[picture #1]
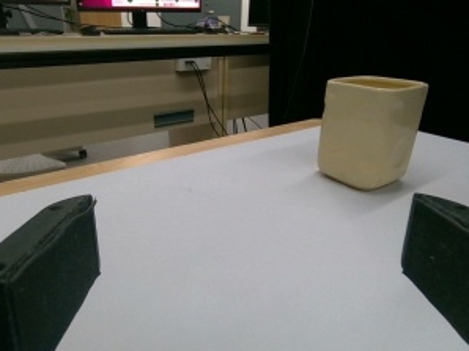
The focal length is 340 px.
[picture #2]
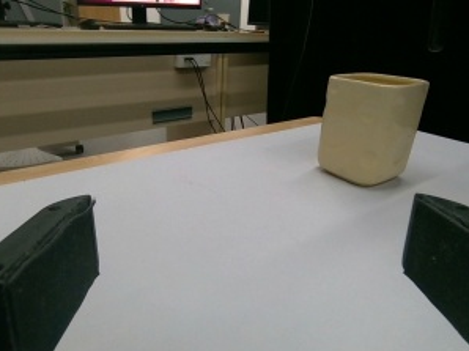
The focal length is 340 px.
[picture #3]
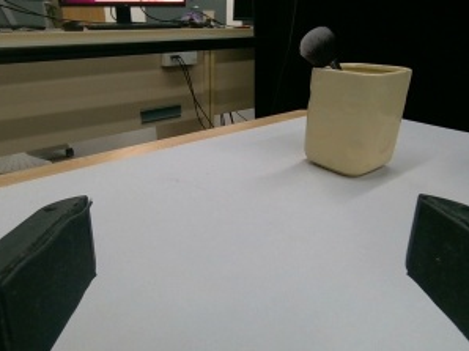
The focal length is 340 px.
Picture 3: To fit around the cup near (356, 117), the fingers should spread 9.7 centimetres.
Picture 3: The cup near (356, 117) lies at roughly 34.2 centimetres from the camera.
